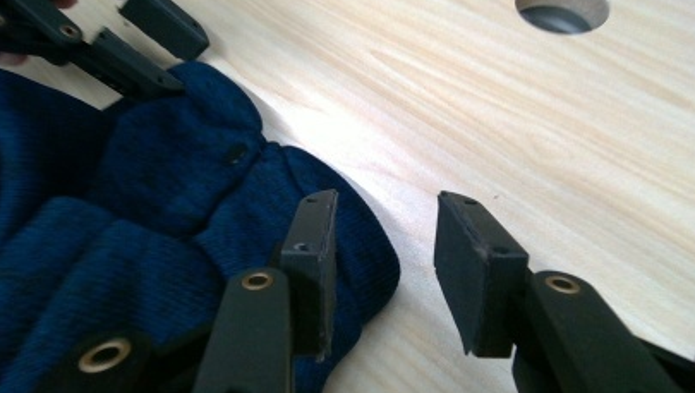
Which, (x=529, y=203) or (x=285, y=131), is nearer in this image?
(x=529, y=203)

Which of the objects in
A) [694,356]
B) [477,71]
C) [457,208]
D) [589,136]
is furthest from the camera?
[477,71]

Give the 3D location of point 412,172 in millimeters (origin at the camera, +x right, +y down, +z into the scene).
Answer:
(30, -11, 170)

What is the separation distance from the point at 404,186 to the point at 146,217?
104mm

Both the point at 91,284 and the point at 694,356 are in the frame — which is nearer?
the point at 91,284

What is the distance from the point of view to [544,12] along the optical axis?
8.66 inches

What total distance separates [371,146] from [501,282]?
0.378 feet

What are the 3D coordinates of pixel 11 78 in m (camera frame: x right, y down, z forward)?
(-0.112, -0.040, 0.124)

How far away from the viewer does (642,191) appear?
15.4cm

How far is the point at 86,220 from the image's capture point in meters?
0.114

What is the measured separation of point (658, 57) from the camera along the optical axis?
0.187 meters

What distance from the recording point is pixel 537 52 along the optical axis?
19.6 cm

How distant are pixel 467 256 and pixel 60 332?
0.331ft

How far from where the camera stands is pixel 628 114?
0.173m

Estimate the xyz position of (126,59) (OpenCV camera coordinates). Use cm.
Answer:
(-10.0, -6.2, 16.7)

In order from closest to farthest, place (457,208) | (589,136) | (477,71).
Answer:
(457,208), (589,136), (477,71)

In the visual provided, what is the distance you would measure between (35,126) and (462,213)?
134 millimetres

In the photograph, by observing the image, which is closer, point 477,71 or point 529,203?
point 529,203

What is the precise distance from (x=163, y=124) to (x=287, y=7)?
0.397ft

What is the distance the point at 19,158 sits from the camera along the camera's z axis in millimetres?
112

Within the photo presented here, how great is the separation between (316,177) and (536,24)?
0.164 metres

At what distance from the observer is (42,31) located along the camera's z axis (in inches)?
5.92

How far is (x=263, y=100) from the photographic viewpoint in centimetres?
19.8
